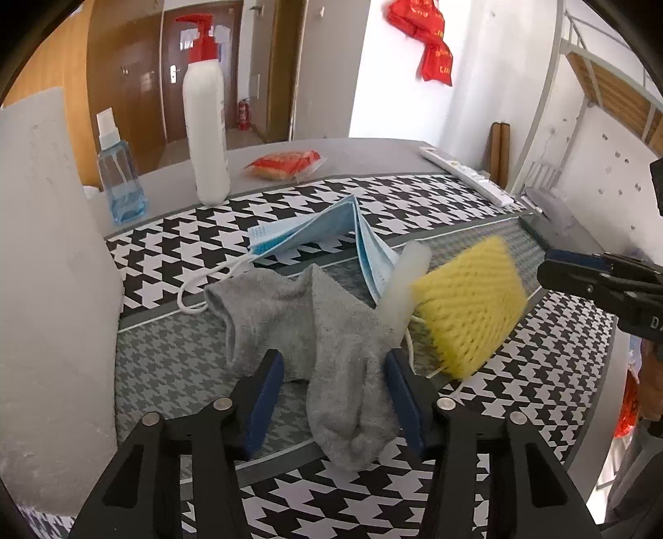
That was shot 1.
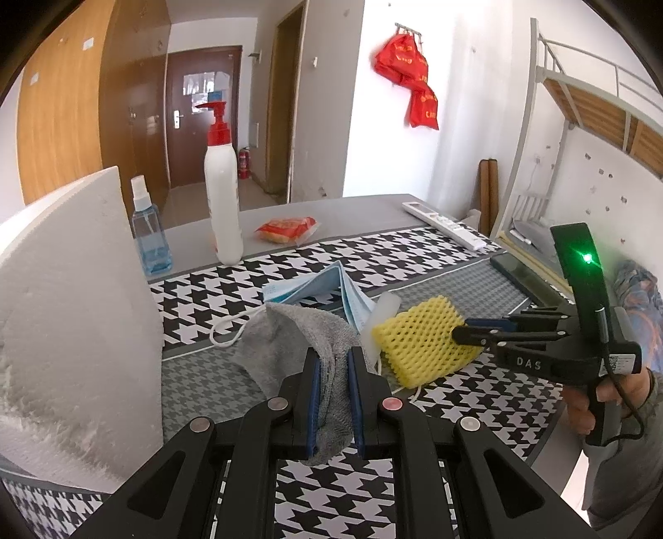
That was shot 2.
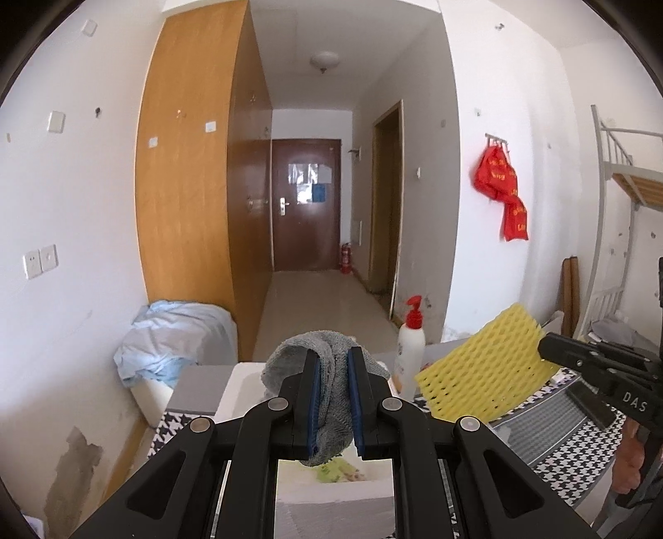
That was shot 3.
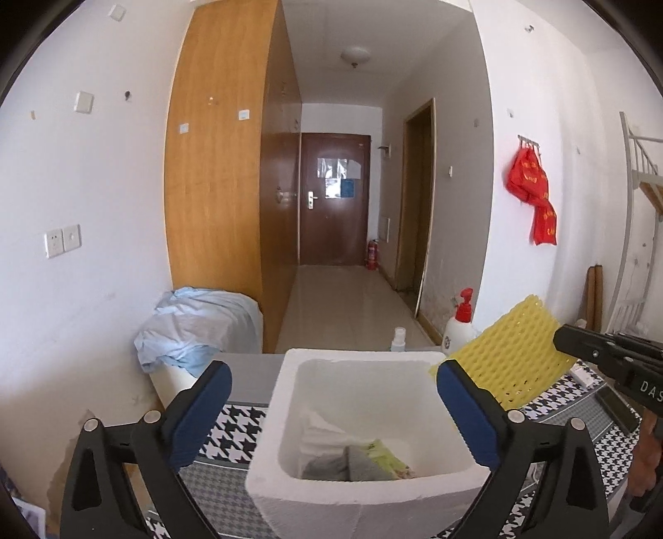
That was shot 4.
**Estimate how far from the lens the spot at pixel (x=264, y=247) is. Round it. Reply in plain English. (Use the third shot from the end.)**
It's 34 cm away.

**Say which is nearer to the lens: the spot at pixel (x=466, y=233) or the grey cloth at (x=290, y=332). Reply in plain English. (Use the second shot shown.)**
The grey cloth at (x=290, y=332) is closer to the camera.

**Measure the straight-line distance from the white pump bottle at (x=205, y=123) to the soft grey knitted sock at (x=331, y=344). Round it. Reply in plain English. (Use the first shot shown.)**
It comes to 21 cm.

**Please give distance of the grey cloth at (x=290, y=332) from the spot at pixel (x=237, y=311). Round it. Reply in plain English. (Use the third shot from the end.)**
It's about 13 cm.

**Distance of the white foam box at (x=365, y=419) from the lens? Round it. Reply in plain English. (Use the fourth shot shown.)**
29 cm or so.

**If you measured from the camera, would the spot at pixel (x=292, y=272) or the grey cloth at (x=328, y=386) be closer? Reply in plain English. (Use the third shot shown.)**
Going with the grey cloth at (x=328, y=386).

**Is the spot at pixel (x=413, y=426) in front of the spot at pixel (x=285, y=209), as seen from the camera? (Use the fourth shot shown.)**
Yes

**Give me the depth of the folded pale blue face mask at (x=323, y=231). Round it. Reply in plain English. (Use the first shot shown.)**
Somewhere near 19 cm.

